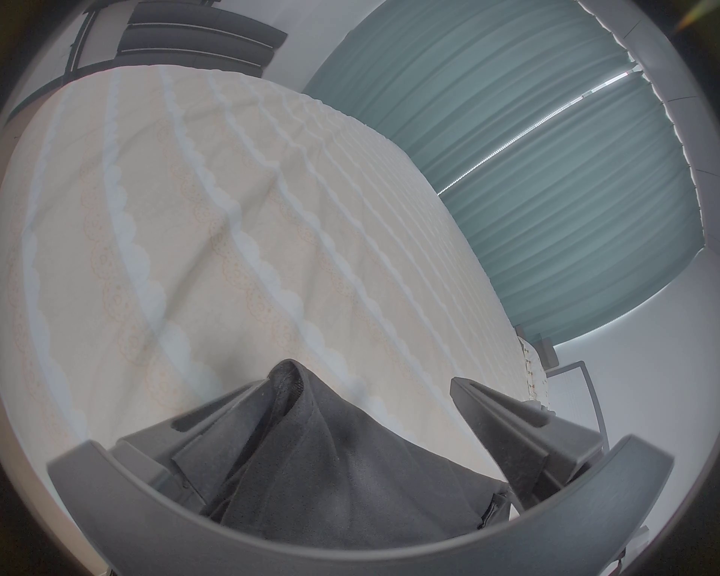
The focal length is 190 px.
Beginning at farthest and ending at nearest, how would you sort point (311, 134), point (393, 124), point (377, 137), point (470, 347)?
point (393, 124)
point (377, 137)
point (470, 347)
point (311, 134)

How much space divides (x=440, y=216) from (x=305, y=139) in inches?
25.37

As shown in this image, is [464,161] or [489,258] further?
[489,258]

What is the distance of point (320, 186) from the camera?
0.24 m

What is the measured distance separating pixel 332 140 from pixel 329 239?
291 mm

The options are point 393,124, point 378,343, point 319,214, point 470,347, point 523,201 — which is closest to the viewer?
point 378,343

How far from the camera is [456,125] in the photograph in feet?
3.39

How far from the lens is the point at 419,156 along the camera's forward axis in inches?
49.47

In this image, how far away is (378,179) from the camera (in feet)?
1.36

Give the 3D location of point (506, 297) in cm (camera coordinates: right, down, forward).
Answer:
(121.3, 7.5, 135.7)

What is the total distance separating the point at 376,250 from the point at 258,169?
0.17 meters

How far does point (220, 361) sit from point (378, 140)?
89.1 centimetres

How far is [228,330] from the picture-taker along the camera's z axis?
0.347ft

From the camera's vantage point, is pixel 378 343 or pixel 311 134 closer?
pixel 378 343

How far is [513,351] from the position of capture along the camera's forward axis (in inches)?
31.56

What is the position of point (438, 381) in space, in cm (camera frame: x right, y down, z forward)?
(10.9, 12.6, 23.8)

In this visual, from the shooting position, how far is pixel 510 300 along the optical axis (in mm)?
1351

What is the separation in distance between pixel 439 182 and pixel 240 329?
1.56 m

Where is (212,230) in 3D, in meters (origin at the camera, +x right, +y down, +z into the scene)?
(-0.107, -0.042, 0.119)

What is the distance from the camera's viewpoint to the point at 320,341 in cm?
14.8

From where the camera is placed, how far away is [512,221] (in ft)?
3.68

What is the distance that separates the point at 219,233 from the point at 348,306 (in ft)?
0.41

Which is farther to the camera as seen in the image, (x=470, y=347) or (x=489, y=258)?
(x=489, y=258)
